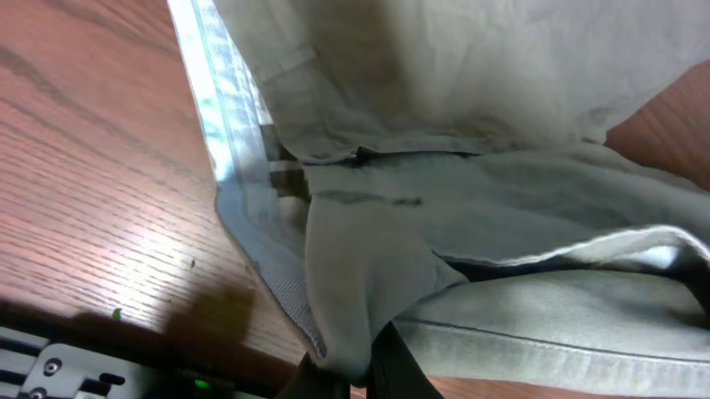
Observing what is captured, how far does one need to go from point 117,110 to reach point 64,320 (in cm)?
15.3

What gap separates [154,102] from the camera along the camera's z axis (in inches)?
10.00

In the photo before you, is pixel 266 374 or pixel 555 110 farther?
pixel 555 110

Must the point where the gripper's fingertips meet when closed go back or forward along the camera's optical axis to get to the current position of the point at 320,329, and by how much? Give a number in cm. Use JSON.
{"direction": "back", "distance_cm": 2.0}

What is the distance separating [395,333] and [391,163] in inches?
10.30

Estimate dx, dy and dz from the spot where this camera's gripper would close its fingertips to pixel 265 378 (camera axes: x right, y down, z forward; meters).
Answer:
(-0.077, 0.117, 0.206)

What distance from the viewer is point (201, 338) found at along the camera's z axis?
282mm

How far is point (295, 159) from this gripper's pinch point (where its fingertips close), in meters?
0.217

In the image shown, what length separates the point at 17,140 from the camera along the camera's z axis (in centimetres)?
23.2

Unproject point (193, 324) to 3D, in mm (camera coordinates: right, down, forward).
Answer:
(-128, 97, 279)

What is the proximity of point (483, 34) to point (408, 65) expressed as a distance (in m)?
0.080

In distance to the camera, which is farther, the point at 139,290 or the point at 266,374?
the point at 266,374

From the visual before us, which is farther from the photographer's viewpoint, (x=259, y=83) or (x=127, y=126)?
(x=259, y=83)

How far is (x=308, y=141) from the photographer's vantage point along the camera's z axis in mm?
299

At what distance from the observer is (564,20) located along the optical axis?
354mm

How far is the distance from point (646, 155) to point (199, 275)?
0.492 meters

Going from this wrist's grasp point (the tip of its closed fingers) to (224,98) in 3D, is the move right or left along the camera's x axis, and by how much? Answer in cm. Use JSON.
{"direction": "left", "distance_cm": 9.8}

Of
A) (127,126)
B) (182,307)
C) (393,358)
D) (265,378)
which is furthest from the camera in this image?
(265,378)

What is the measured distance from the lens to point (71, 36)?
23.5 cm

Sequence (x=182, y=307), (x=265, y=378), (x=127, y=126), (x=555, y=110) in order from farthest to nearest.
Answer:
(x=555, y=110), (x=265, y=378), (x=182, y=307), (x=127, y=126)

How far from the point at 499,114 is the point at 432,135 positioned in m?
0.077

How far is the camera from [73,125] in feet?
0.790

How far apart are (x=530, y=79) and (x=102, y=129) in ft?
1.220

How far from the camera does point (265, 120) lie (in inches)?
11.12

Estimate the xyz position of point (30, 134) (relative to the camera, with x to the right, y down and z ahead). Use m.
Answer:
(-0.215, -0.043, 0.234)

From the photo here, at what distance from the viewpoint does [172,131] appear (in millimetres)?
260

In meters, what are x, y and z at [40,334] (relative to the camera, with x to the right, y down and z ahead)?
(-0.211, 0.089, 0.237)
